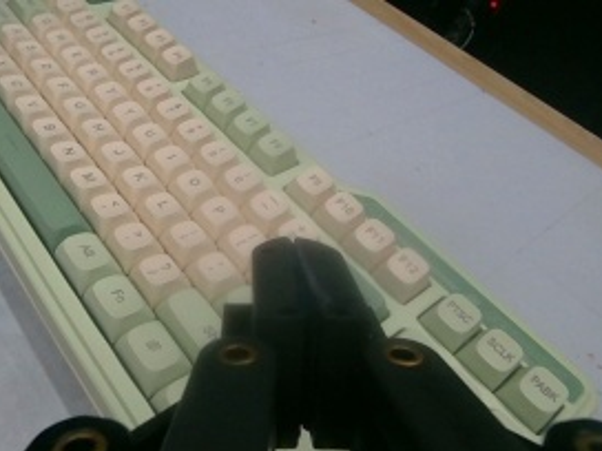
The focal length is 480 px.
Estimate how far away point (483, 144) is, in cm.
34.5
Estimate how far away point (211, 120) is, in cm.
24.6
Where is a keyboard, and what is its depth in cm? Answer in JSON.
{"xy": [131, 173], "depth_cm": 20.7}
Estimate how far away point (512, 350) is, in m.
0.174
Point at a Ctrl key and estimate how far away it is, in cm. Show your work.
Position in the image: (532, 392)
Edges: (515, 415), (554, 375)
Size in pixels = sqrt((554 - 515)**2 + (415 - 375)**2) = 56 px
Actual size ~ 2.0 cm
Distance from the camera = focal length * actual size / size in pixels = 480 * 2.0 / 56 = 17.1 cm
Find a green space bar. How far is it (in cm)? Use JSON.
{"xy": [47, 206], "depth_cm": 18.9}
